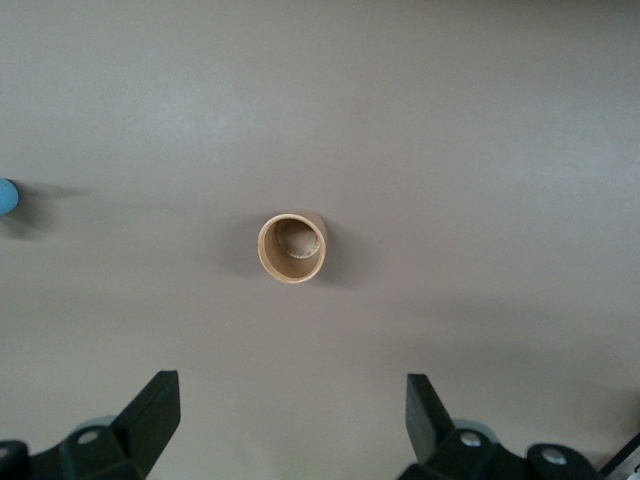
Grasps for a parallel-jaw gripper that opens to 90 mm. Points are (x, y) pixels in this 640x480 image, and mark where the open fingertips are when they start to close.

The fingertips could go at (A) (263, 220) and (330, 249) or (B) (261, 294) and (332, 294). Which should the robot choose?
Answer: A

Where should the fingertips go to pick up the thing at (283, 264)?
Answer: [[270, 233], [331, 229]]

